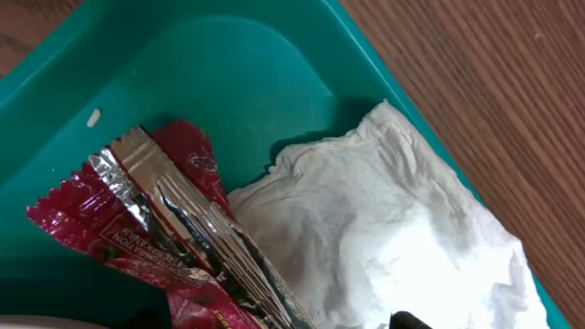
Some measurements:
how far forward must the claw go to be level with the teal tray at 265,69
Roughly 58 mm.
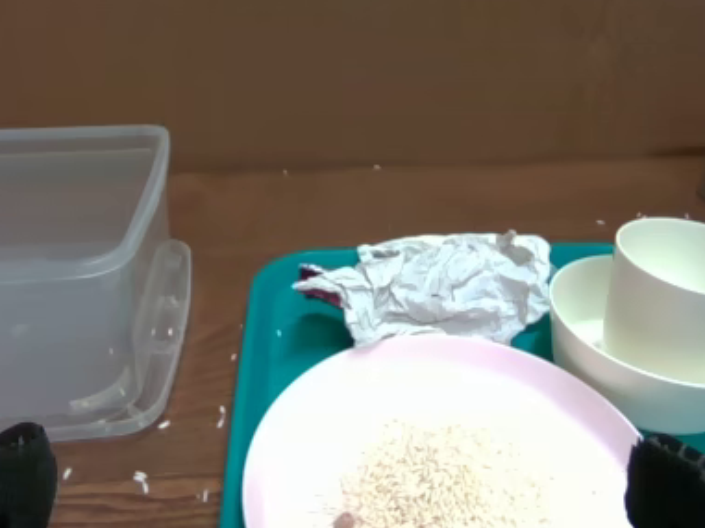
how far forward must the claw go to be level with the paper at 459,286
Roughly 235 mm.
